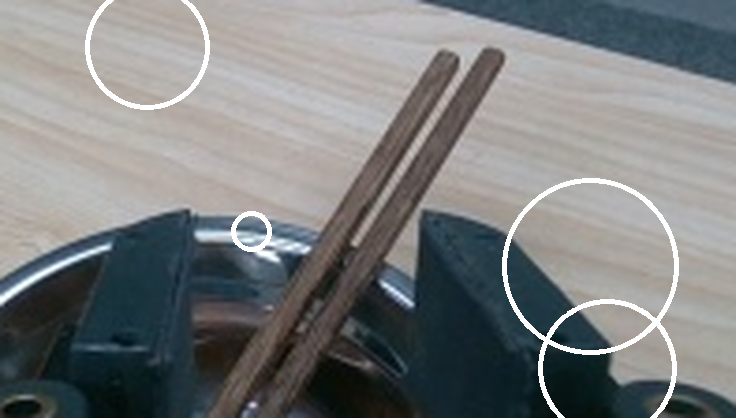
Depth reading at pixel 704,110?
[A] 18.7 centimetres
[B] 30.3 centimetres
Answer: B
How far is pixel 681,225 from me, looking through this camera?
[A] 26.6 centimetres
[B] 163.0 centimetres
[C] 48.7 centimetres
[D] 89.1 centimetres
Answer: A
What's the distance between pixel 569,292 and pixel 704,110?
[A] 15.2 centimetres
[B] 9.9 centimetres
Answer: B
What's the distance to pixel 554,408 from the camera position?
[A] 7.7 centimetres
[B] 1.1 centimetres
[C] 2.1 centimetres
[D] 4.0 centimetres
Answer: A
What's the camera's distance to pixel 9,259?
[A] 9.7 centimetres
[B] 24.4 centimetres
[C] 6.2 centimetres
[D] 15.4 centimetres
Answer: B
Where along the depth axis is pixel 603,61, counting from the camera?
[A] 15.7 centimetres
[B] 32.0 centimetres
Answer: B
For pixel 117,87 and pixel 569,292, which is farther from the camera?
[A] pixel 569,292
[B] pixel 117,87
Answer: B
